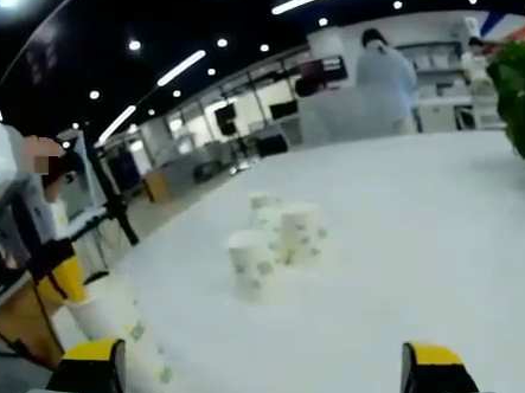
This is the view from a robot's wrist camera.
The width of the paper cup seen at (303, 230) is 6 cm.
